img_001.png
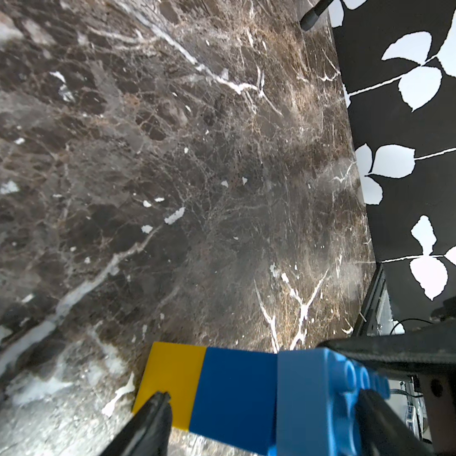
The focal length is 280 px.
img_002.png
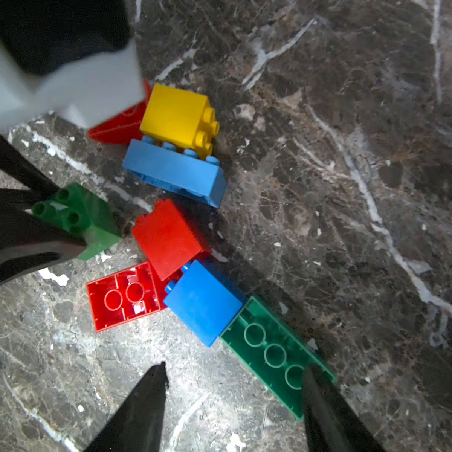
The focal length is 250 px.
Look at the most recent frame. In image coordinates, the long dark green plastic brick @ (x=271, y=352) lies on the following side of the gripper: right.
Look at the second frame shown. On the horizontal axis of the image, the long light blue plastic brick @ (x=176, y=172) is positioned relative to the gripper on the left.
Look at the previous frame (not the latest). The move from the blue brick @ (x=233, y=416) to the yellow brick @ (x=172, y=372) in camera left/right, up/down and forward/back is 0.030 m left, 0.005 m up and 0.024 m forward.
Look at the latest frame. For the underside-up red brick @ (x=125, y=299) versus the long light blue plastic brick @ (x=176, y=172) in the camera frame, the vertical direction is down.
